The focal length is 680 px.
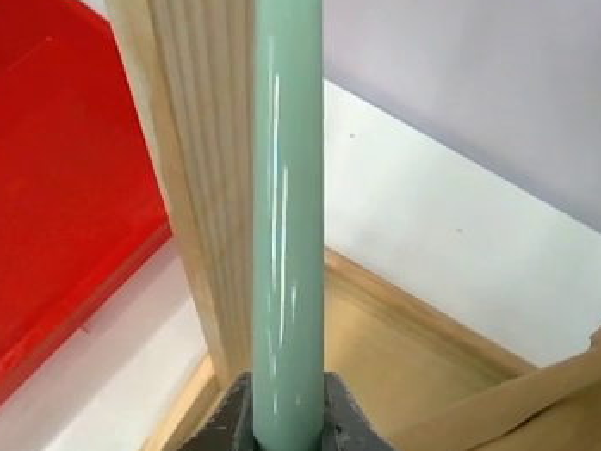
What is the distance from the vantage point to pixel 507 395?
30.4cm

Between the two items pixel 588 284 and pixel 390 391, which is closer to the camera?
pixel 390 391

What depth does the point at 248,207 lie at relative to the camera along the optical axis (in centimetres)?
31.9

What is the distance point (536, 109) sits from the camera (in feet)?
1.953

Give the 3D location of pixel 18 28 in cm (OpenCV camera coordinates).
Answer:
(-27.8, -19.3, 68.5)

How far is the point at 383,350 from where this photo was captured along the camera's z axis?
586 millimetres

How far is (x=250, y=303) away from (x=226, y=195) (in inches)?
6.10

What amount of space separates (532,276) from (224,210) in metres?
0.424

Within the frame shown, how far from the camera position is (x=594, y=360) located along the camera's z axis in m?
0.255

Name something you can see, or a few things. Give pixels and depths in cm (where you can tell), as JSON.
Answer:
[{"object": "hanger", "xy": [286, 129]}, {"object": "wooden post", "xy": [179, 97], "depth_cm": 20.4}]

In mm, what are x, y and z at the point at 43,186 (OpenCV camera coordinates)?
(-244, -36, 649)

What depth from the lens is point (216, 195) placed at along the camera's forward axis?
27.2cm

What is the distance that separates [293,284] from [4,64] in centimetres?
67.6

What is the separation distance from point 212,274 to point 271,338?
22.2 centimetres

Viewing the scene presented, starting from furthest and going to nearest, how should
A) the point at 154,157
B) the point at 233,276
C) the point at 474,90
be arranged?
the point at 474,90 → the point at 233,276 → the point at 154,157

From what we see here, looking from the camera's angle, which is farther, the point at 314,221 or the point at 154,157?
the point at 154,157

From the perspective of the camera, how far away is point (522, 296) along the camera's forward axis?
2.033ft

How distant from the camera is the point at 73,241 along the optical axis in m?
0.624
